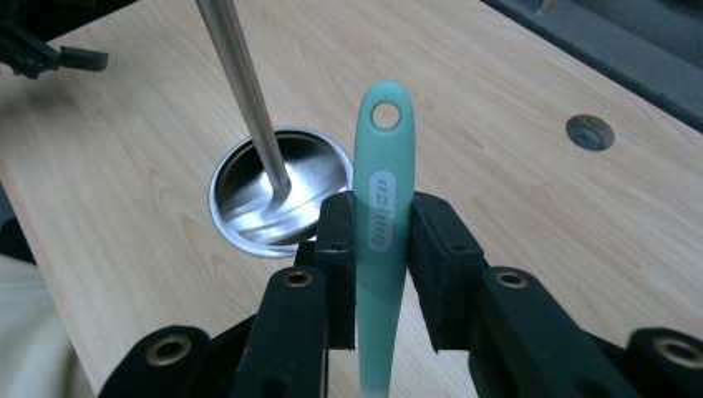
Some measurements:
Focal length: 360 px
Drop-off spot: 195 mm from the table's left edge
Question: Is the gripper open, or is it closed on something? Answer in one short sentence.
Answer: The gripper is closed on a teal handle.

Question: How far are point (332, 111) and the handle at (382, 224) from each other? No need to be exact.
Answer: about 322 millimetres

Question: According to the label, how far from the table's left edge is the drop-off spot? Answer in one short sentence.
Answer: The drop-off spot is 195 mm from the table's left edge.

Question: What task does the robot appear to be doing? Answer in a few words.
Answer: Handling a kitchen utensil

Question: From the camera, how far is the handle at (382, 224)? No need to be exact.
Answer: about 101 millimetres

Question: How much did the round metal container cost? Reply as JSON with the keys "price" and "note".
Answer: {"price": null, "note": "The price can't be told from the photo."}

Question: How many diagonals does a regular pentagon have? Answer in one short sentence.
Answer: A regular pentagon has five diagonals.

